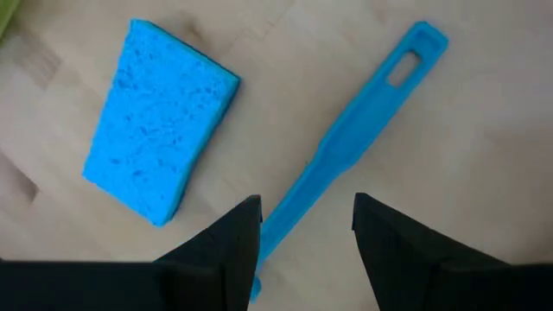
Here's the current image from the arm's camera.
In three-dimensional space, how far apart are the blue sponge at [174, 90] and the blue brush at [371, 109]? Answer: 10.4 cm
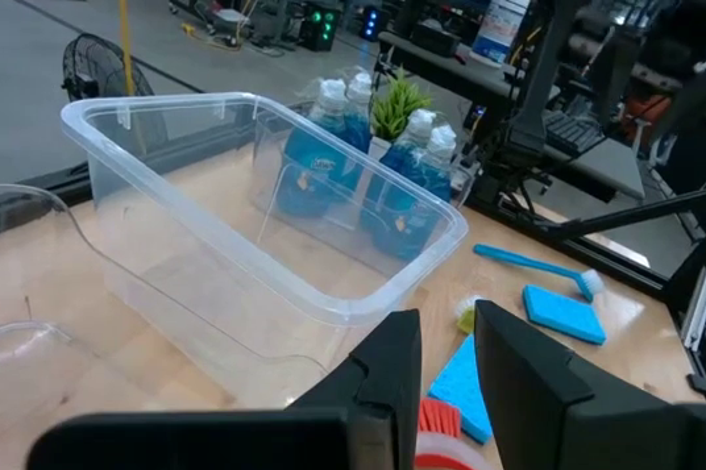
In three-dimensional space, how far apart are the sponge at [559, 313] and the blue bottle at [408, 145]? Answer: 28.5 cm
